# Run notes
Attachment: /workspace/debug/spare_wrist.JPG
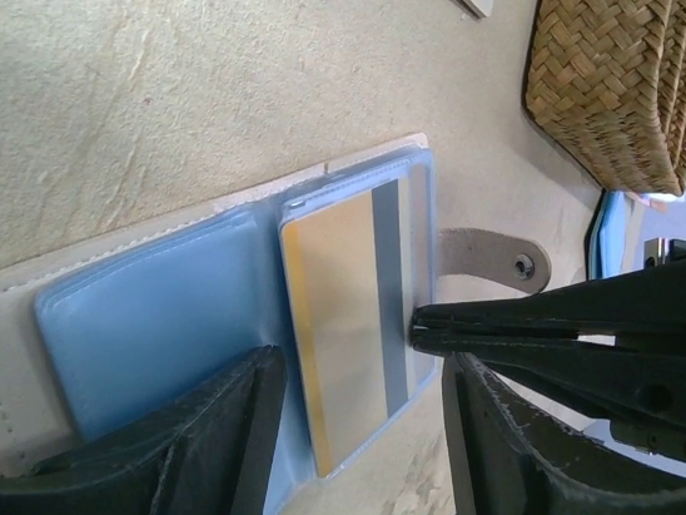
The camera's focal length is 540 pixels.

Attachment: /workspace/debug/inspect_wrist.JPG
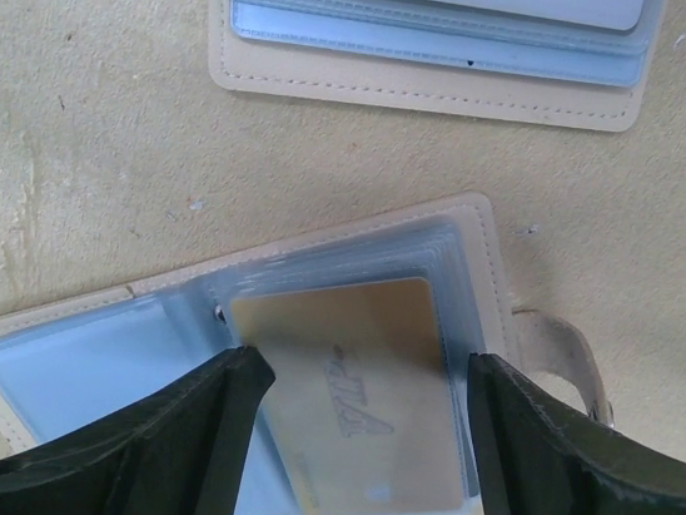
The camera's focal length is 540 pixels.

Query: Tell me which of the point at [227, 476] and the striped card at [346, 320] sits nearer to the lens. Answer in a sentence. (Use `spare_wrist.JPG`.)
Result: That's the point at [227, 476].
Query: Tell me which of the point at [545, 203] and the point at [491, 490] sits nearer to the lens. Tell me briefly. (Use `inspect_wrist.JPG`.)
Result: The point at [491, 490], I think.
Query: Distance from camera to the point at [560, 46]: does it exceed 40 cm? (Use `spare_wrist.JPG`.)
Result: No.
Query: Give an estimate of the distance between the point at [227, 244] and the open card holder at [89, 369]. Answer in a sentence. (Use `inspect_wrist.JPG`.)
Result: They're about 5.5 cm apart.
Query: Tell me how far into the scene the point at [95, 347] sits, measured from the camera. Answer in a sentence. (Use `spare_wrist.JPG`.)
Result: The camera is 11.2 cm from the point at [95, 347].
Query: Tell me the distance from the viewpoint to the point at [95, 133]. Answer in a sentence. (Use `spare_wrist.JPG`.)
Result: Its depth is about 11.1 cm.
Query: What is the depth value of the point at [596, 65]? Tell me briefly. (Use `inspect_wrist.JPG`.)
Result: 12.2 cm, roughly.
